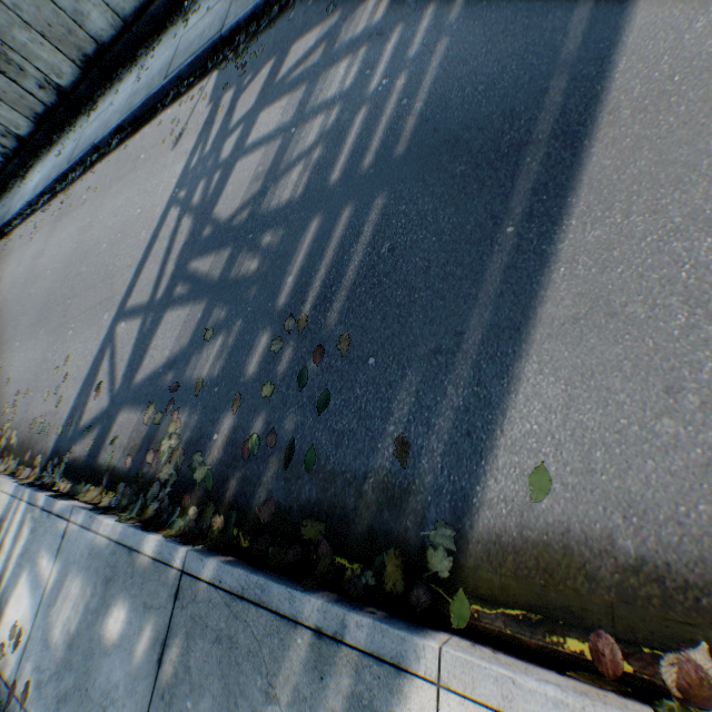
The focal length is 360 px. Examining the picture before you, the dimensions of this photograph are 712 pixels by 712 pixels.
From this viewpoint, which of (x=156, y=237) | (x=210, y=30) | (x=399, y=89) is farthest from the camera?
(x=210, y=30)

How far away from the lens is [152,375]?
3977mm

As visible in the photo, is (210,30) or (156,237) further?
(210,30)

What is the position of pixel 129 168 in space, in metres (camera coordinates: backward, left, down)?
(-7.21, 4.59, -3.80)

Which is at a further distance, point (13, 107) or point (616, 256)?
point (13, 107)

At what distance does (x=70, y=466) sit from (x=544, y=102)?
5930 mm

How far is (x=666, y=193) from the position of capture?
1.82 meters

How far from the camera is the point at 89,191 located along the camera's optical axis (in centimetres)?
836

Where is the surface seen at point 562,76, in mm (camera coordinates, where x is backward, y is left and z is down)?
(-2389, -1385, -1877)

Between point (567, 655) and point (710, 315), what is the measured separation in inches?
61.7

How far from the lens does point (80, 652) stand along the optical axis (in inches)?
109

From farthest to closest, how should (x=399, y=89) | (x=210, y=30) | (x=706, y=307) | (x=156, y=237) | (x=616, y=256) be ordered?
(x=210, y=30) → (x=156, y=237) → (x=399, y=89) → (x=616, y=256) → (x=706, y=307)

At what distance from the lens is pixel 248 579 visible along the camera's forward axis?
2.16 m

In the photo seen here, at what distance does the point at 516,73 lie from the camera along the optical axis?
261cm

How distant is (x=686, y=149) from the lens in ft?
6.02

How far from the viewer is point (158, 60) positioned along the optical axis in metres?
8.14

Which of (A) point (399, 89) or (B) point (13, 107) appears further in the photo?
(B) point (13, 107)

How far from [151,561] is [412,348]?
8.21 ft

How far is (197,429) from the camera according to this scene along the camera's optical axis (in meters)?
3.23

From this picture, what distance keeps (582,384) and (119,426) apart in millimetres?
4434

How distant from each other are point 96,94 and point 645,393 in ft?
49.9

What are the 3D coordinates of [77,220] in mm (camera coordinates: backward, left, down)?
(-8070, 6318, -3064)

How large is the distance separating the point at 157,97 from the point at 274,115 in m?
4.91
